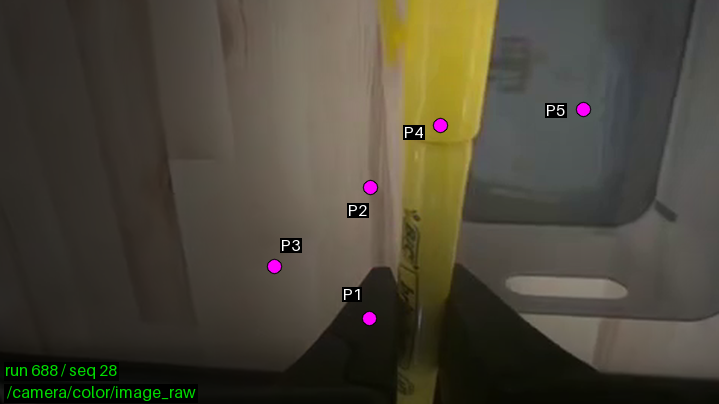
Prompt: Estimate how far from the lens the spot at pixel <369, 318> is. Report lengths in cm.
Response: Roughly 7.8 cm.

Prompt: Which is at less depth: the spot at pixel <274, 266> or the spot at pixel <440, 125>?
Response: The spot at pixel <440, 125>.

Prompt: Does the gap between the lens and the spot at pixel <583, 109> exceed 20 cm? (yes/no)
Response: Yes.

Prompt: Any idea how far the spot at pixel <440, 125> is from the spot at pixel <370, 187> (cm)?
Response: Roughly 23.4 cm.

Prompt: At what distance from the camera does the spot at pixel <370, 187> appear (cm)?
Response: Roughly 30.4 cm.

